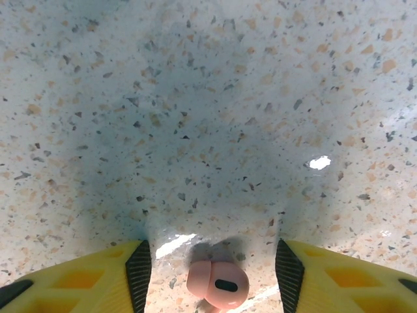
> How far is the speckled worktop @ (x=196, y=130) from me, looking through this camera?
3.2 inches.
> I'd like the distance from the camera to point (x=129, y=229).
3.5 inches.
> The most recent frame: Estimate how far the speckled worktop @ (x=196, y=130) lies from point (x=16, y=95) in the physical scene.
2.1 inches.
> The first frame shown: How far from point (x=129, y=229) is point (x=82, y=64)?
2.2 inches.
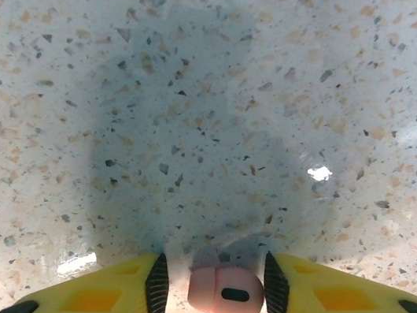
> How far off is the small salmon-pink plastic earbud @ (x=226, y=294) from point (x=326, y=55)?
2.7 inches.
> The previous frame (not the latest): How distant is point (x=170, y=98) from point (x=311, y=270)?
2.4 inches.
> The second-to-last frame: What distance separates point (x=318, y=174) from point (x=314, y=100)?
1.0 inches.
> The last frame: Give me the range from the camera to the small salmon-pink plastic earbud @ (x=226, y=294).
3.4 inches.
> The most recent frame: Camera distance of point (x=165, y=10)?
2.8 inches.
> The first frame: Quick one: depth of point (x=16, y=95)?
2.9 inches.
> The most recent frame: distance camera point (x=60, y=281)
3.6 inches.
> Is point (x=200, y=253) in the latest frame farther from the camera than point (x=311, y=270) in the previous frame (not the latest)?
Yes.
